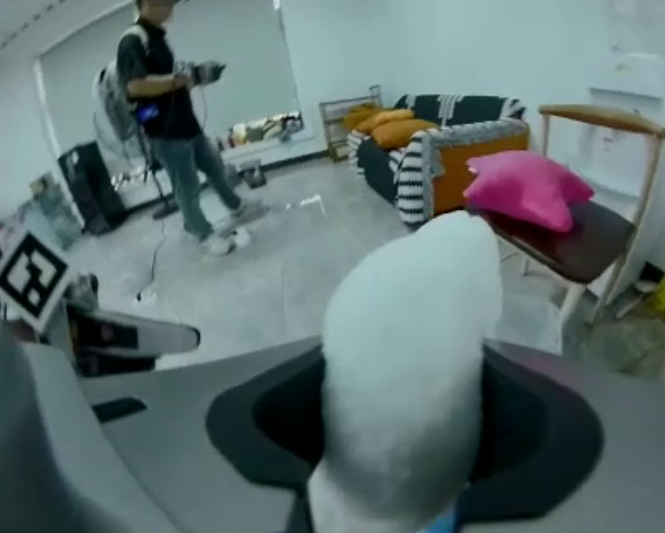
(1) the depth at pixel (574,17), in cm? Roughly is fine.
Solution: 35 cm.
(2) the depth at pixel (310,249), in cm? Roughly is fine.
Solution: 140 cm.
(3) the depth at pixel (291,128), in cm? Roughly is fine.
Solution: 274 cm.
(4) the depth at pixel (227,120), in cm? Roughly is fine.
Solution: 272 cm.
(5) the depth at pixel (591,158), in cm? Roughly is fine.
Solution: 47 cm.
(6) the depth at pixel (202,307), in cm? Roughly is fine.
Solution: 123 cm.
